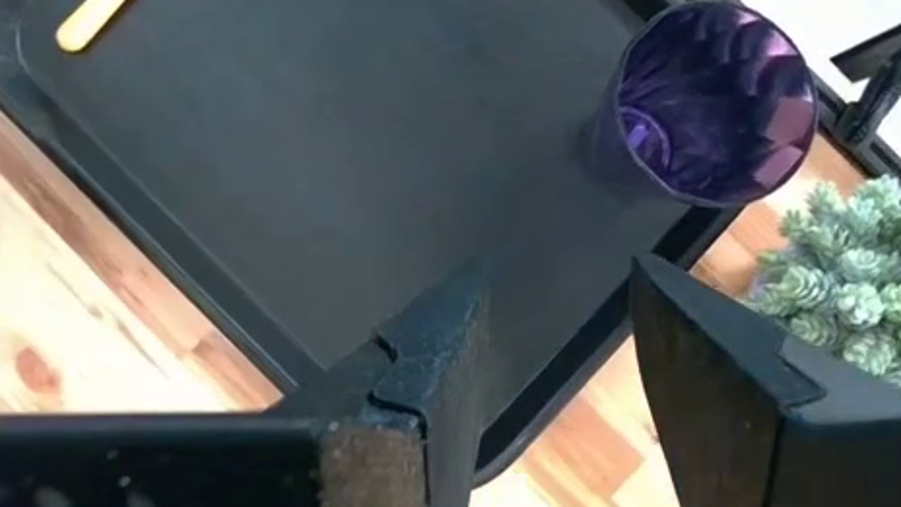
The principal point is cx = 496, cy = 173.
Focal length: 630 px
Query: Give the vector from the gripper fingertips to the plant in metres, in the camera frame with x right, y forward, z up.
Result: (0.173, 0.188, -0.038)
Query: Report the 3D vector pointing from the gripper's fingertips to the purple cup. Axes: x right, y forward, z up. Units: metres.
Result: (0.105, 0.270, 0.044)
